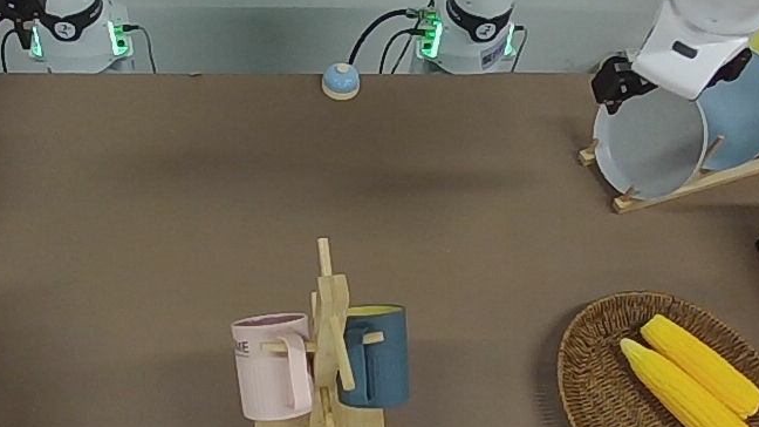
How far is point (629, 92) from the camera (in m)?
0.80
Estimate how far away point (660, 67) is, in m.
0.67
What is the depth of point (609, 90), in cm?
79.0
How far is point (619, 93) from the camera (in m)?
0.81
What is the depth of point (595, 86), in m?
0.82
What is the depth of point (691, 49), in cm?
65.7
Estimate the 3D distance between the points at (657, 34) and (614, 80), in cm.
10.6
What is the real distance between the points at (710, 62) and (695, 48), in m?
0.02
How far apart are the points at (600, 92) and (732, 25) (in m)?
0.19
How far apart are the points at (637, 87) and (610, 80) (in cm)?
3.7
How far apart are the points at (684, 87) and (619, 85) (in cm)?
11.7
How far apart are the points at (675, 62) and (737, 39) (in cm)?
5.3
